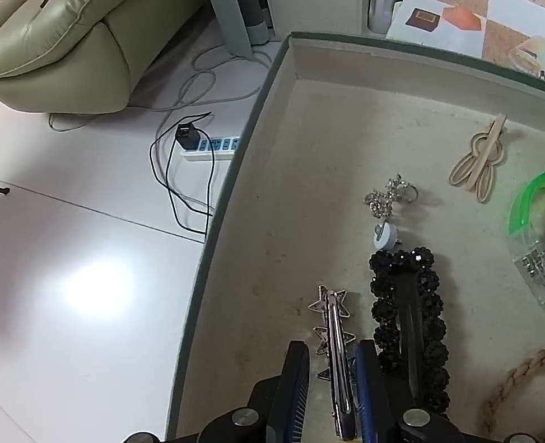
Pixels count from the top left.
<question>closest to cam between the silver charm at (x=389, y=199) and the silver star hair clip at (x=336, y=356)?</question>
<answer>the silver star hair clip</answer>
<question>I'd like the distance from the camera to pixel (x=164, y=111).</question>
<answer>around 0.967 m</answer>
<question>Tell me the distance between the camera and the black beaded hair clip at (x=408, y=328).</question>
<answer>around 0.122 m</answer>
<question>Next: depth of pixel (x=201, y=210) minus depth of pixel (x=451, y=268).</question>
<answer>around 0.692 m</answer>
<question>how far away is the cream tray at (x=274, y=115) from the camera in this shot</question>
<answer>around 0.167 m</answer>
<question>How far is pixel (x=451, y=268) from the black beaded hair clip at (x=408, y=328)?</question>
<answer>around 0.036 m</answer>
<question>Camera distance of pixel (x=318, y=40)?</question>
<answer>around 0.158 m</answer>
<question>If I drew a straight line from the silver charm at (x=389, y=199) to the cream tray at (x=274, y=115), how long would it be?</question>
<answer>around 0.070 m</answer>
